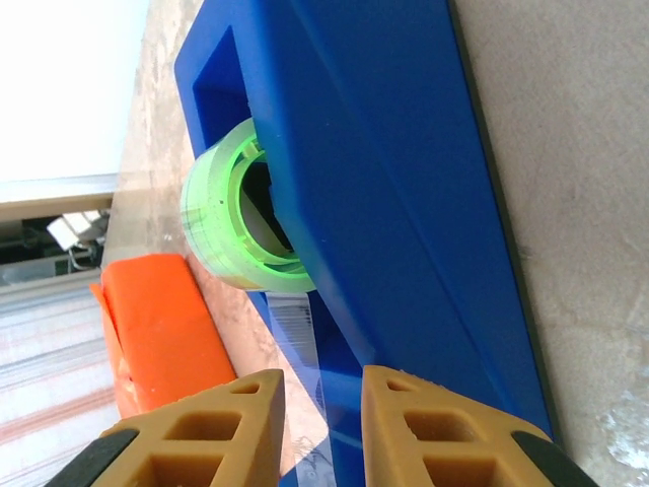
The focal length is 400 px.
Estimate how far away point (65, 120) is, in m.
0.468
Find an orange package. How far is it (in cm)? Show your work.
Pixel: (163, 325)
Edges: (107, 345), (207, 308)
Size in pixels = √((207 - 107)² + (345 - 308)²) = 107 px
Physical size ≈ 8.4 cm
Depth = focal length × physical size / size in pixels = 400 × 8.4 / 107 = 31.4 cm
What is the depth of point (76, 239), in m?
2.742
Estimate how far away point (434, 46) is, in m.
0.105
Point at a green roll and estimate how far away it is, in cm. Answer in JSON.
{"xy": [228, 213], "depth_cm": 8.7}
